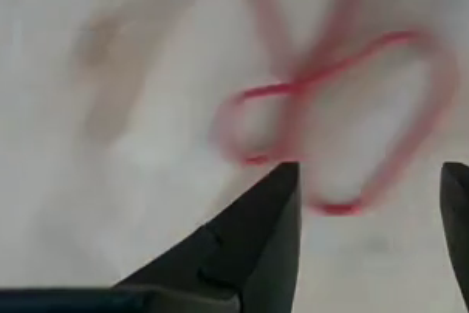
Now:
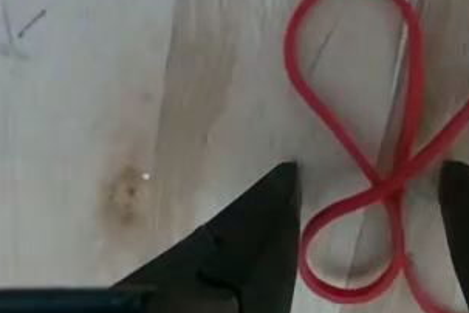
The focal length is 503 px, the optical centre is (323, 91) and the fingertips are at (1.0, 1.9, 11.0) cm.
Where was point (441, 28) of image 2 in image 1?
out of view
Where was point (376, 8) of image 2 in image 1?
out of view
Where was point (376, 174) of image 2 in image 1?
[295, 73]
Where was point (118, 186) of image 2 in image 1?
[99, 32]
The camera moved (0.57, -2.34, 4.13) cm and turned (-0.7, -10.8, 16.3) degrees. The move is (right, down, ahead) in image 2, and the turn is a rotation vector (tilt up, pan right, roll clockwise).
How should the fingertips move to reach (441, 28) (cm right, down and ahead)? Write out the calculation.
In image 1: out of view, so can't triangulate
Estimated depth: about 9.1 cm
Right of the camera = (x - centre x) * depth / focal length = (441 - 323) * 9.1 / 503 = 2.1 cm
Down from the camera = (y - centre y) * depth / focal length = (28 - 91) * 9.1 / 503 = -1.1 cm
From the fingertips = (right, down, depth) - fingertips = (2.1, -1.1, 9.1) - (1.0, 1.9, 11.0) = (1.1, -3.0, -1.9) cm
Between the fingers? no
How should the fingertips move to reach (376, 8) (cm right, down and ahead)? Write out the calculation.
In image 1: out of view, so can't triangulate
Estimated depth: about 9.0 cm
Right of the camera = (x - centre x) * depth / focal length = (376 - 323) * 9.0 / 503 = 0.9 cm
Down from the camera = (y - centre y) * depth / focal length = (8 - 91) * 9.0 / 503 = -1.5 cm
From the fingertips = (right, down, depth) - fingertips = (0.9, -1.5, 9.0) - (1.0, 1.9, 11.0) = (-0.1, -3.4, -2.0) cm
Between the fingers? no
